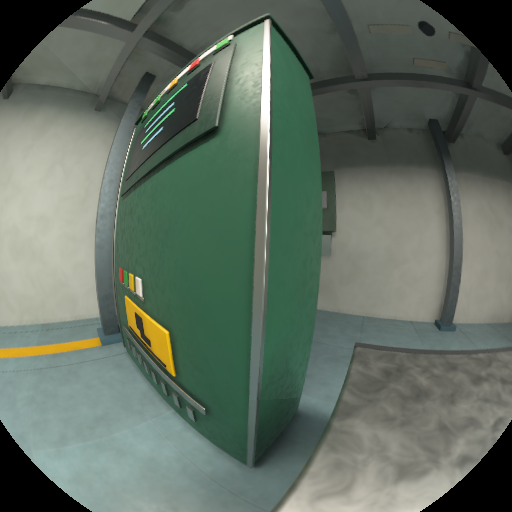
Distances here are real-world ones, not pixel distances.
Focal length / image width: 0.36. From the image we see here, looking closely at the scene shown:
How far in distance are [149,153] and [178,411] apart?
5.014ft

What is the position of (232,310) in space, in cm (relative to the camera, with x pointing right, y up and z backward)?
(-6.2, -14.3, -46.3)

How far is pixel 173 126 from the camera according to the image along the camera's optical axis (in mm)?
646

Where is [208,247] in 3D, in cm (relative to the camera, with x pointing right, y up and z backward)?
(-13.6, 2.4, -51.3)

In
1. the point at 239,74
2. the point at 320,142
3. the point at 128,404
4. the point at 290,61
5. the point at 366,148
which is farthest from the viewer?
the point at 320,142

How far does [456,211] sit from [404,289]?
1532 millimetres

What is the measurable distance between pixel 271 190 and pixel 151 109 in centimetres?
155.6

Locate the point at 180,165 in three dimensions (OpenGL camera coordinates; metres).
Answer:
(-0.299, 0.359, -0.623)

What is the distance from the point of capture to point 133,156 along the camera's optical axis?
3.344ft

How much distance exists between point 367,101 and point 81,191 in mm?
4109

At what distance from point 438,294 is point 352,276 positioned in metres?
1.643

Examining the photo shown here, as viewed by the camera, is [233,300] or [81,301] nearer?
[233,300]

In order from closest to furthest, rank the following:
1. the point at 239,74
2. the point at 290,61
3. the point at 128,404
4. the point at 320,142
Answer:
the point at 239,74, the point at 290,61, the point at 128,404, the point at 320,142

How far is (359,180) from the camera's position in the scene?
104.37 inches

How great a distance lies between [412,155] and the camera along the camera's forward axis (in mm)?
2005

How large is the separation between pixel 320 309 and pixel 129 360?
118.91 inches

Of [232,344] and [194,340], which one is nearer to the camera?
[232,344]

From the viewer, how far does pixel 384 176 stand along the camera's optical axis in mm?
2379

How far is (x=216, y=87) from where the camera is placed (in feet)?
1.618

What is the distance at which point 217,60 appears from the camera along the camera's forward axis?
1.683ft

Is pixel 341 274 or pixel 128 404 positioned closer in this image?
pixel 128 404

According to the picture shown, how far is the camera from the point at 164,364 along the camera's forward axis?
2.296ft

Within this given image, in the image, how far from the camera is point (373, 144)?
2.410 m
